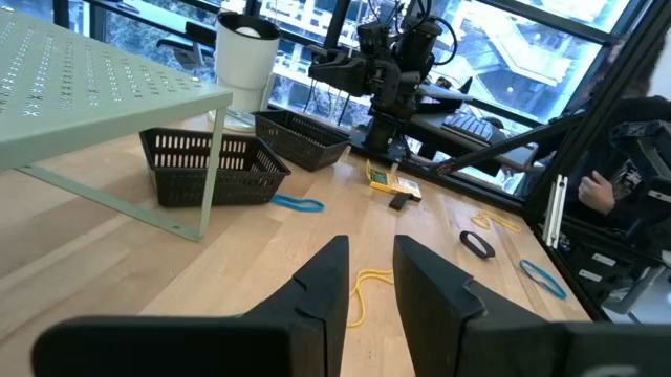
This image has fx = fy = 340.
**What left-right shift would put the TCP in line with the black basket at pixel [253, 172]?**
11.0 cm left, roughly.

**Need depth of the black basket at pixel [253, 172] from the camera.**
Estimated at 39.3 cm.

